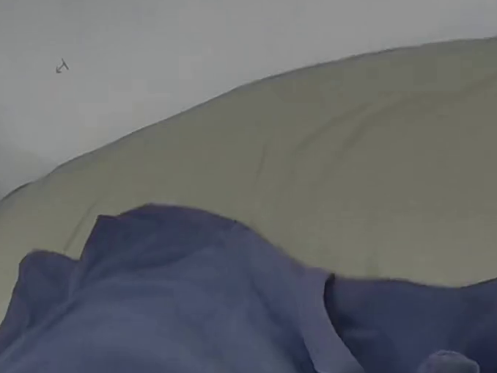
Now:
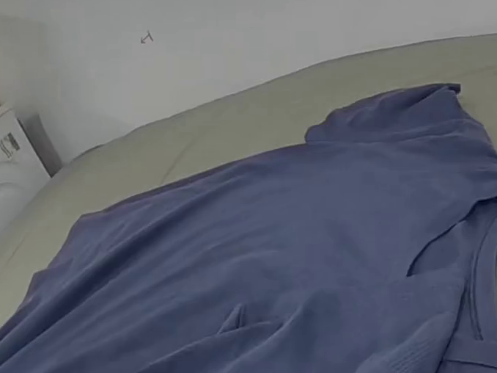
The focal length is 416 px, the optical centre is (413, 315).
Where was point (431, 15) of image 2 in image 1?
[365, 25]
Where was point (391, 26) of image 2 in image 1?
[322, 39]
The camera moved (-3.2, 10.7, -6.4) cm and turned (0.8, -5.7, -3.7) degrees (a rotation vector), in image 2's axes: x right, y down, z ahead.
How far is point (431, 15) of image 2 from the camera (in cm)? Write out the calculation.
Same point in image 1: (365, 25)
Lens distortion: too large to triangulate
Depth ≈ 91.2 cm
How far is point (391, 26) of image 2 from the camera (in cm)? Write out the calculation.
Same point in image 1: (322, 39)
Lens distortion: too large to triangulate
Depth ≈ 93.7 cm
